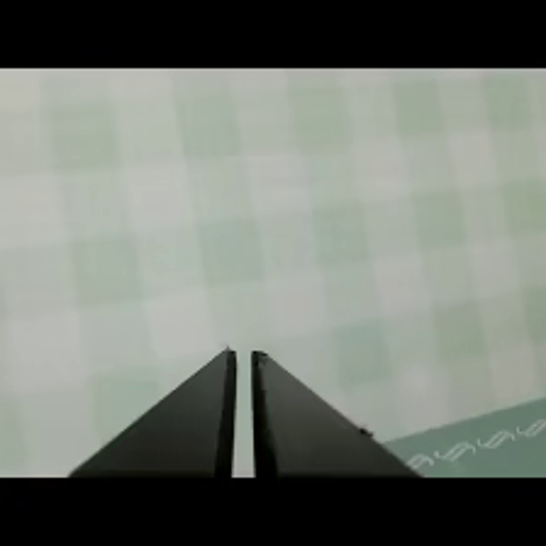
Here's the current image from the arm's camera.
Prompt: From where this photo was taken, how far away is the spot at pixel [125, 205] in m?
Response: Somewhere near 0.354 meters.

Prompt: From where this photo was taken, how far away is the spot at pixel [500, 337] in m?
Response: Somewhere near 0.424 meters.

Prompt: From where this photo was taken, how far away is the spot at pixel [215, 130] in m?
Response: Somewhere near 0.375 meters.

